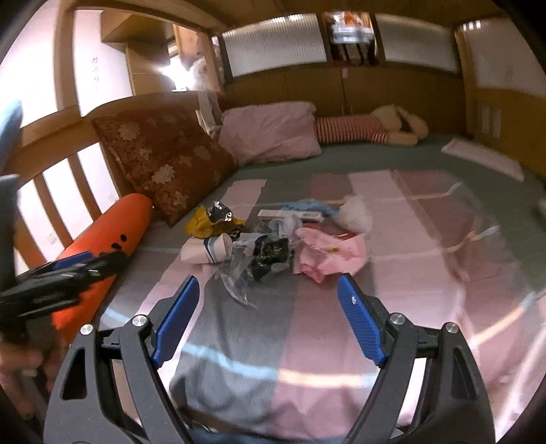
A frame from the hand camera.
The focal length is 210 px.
Would you say the paper cup is wider than 7 centimeters? Write 1 for yes and 0 for no.

0

If someone dragged the plush toy to the pink bag at (x=328, y=253), would that drag bring the object closer to the camera or farther from it?

closer

To be at the dark wrapper, must the plush toy go farther from the camera or closer to it?

closer

If the plush toy stays put, which way does the paper cup go to reach it, right or left?

right

